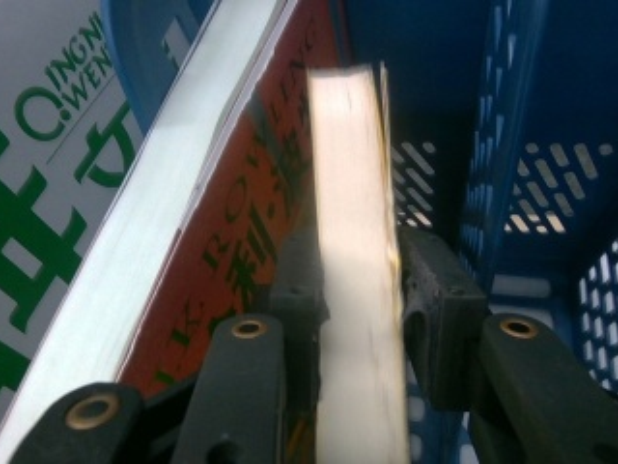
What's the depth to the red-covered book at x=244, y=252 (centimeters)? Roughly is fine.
Seen from the camera, the red-covered book at x=244, y=252 lies at a depth of 9cm.
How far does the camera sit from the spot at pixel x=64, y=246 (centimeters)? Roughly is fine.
The distance from the camera to the spot at pixel x=64, y=246 is 14cm.
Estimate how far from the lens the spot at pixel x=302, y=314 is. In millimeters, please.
The distance between the lens and the spot at pixel x=302, y=314 is 73mm.
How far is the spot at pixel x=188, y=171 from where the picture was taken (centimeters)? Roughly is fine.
In this image, the depth of the spot at pixel x=188, y=171 is roughly 9cm.
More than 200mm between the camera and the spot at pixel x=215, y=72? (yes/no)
No.
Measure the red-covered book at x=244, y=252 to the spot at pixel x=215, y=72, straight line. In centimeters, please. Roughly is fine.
A straight line from the red-covered book at x=244, y=252 to the spot at pixel x=215, y=72 would be 5cm long.
